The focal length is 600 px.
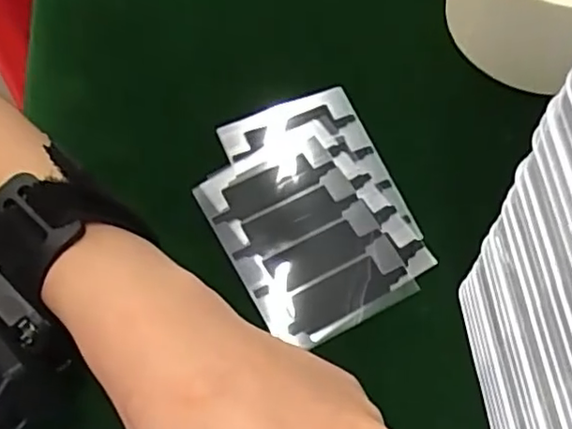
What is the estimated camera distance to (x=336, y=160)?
0.948 ft

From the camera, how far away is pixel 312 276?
25.7 centimetres

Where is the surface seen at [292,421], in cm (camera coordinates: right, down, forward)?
(0.2, 6.1, 16.9)

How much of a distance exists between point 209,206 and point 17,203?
89mm

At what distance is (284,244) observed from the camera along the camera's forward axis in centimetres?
26.7

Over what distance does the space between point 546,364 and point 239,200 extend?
0.161 metres

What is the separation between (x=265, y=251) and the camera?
0.871 feet

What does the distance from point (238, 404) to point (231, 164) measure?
0.145 meters

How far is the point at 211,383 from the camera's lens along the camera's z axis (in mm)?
173

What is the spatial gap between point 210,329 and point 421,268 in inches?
4.30

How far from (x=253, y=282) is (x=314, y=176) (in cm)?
6.1

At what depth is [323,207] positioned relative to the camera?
27.6 centimetres

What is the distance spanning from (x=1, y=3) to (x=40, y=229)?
0.978 m

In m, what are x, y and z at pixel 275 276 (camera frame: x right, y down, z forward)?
(-0.004, 0.027, 0.259)

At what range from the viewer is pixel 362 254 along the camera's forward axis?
26.1cm

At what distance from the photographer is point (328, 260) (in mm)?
261

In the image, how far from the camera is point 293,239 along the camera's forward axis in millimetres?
268

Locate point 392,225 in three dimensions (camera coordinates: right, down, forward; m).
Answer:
(0.048, 0.006, 0.267)
